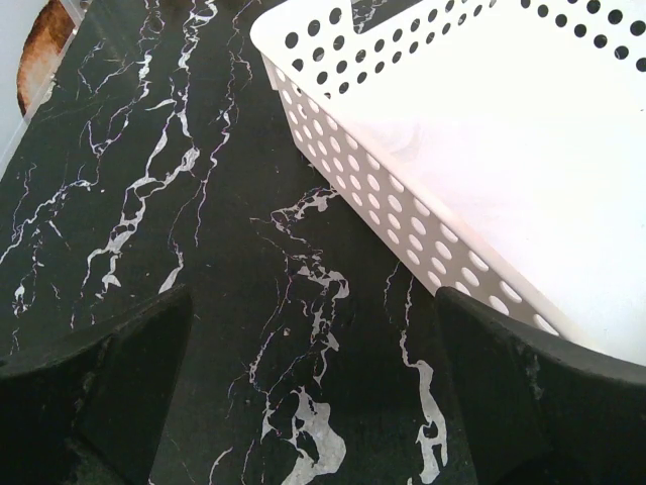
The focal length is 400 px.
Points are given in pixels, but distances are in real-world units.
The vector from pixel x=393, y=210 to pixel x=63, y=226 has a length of 21.5 centimeters.
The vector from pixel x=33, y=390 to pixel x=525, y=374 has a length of 9.7 centimeters.
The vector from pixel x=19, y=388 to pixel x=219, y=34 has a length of 34.0 centimeters.
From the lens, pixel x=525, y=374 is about 8.7 centimeters away.
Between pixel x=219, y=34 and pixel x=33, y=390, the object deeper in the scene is pixel x=219, y=34.
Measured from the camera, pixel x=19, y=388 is 6.4 centimeters away.
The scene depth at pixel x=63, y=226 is 25.6 centimeters.
